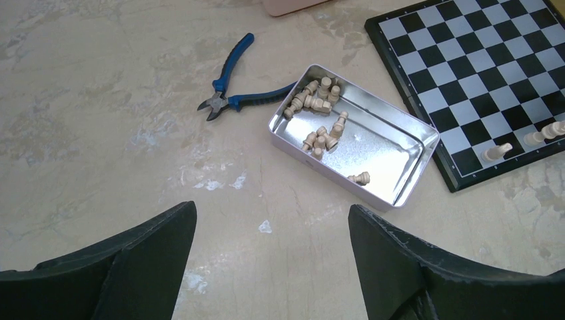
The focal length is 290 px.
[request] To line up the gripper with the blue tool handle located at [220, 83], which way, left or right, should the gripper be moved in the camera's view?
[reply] left
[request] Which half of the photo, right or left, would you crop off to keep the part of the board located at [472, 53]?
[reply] left
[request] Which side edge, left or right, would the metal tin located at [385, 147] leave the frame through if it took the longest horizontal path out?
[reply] left
